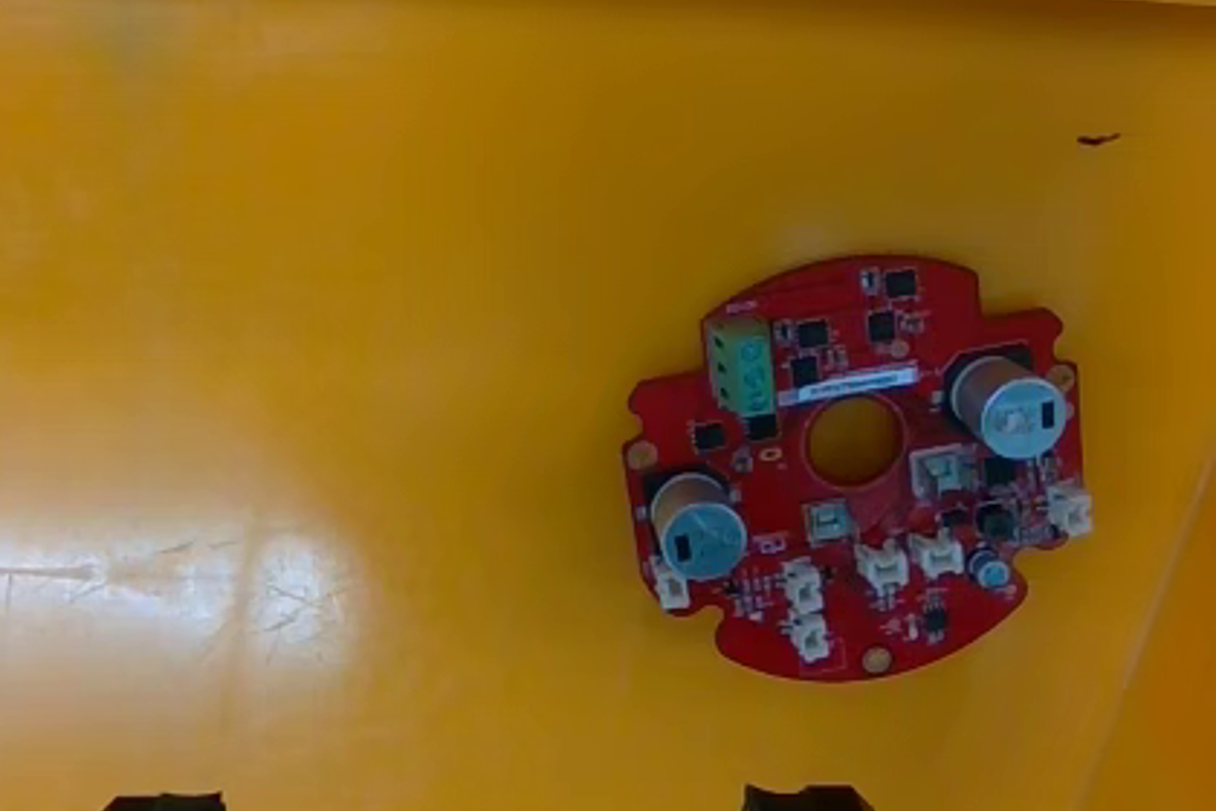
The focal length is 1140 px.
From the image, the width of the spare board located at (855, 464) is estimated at 90mm.
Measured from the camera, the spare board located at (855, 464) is 232mm away.
